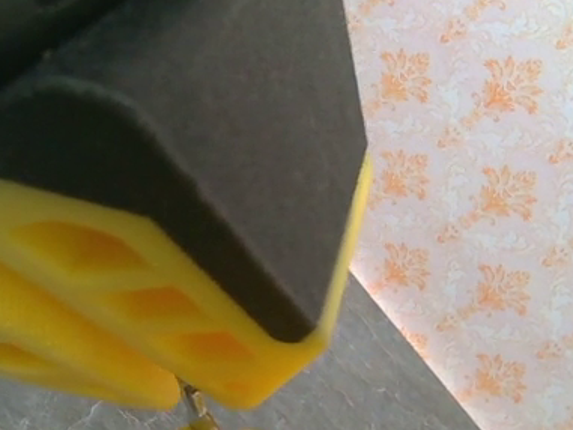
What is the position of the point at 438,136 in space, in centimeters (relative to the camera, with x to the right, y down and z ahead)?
(14.1, -7.3, 56.9)

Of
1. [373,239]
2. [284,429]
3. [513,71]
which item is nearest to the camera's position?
[284,429]

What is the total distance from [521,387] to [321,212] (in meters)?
0.61

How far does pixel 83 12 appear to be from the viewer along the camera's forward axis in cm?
4.3

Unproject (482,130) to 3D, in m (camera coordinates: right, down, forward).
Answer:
(0.175, -0.076, 0.550)

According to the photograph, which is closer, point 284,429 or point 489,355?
point 284,429

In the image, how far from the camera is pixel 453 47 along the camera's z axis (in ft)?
1.78

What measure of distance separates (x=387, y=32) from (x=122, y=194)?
1.843ft

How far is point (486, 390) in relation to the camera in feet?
2.01

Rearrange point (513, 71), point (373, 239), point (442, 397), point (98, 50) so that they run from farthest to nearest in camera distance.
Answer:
1. point (373, 239)
2. point (442, 397)
3. point (513, 71)
4. point (98, 50)

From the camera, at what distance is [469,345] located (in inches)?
23.97

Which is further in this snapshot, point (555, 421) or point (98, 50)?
point (555, 421)

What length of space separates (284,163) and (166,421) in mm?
350

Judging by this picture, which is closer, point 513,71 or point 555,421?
point 513,71

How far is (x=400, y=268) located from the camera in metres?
0.62

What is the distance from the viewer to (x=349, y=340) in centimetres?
54.4

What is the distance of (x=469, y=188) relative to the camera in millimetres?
568

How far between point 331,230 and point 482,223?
53.8 cm

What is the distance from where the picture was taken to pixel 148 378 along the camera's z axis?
85mm

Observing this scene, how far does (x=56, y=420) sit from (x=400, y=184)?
1.305ft

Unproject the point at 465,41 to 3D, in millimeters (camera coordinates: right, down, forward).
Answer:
(156, -152, 538)

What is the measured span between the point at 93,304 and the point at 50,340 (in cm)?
1.7

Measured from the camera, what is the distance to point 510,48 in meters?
0.52
